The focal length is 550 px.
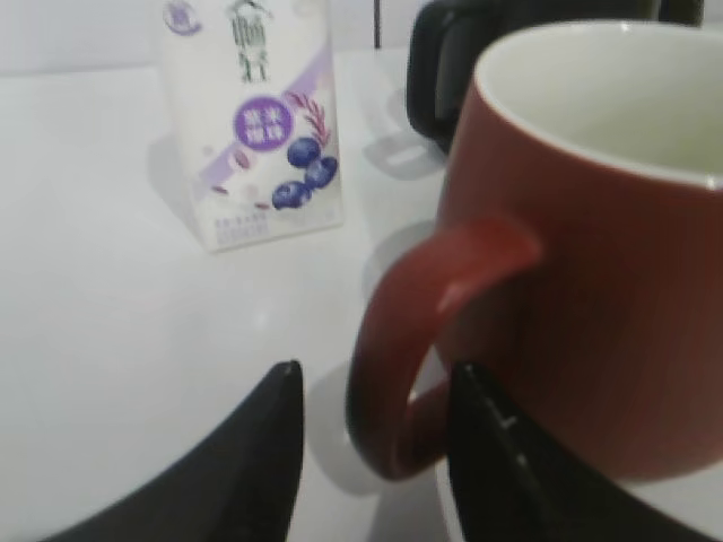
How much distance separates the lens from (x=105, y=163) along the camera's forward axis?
25.6cm

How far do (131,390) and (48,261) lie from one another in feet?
0.24

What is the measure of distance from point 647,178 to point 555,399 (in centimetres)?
5.3

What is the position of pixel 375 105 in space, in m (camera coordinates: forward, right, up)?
(0.303, 0.007, 0.080)

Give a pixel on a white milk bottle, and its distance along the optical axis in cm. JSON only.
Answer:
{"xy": [253, 124], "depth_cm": 17.9}

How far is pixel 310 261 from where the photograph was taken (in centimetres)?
20.1

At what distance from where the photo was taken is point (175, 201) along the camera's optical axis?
0.23 metres

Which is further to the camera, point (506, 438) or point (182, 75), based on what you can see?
point (182, 75)

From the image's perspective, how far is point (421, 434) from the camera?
123 mm

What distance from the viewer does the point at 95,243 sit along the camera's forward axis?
0.689 feet

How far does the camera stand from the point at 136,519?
0.06 meters

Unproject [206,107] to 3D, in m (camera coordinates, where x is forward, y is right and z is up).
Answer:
(0.172, -0.048, 0.044)

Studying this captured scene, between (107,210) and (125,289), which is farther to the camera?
(107,210)

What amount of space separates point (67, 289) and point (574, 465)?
0.17 m

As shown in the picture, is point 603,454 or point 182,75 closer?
point 603,454

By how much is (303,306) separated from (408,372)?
8.7 cm

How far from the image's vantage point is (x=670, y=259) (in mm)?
92

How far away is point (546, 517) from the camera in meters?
0.07
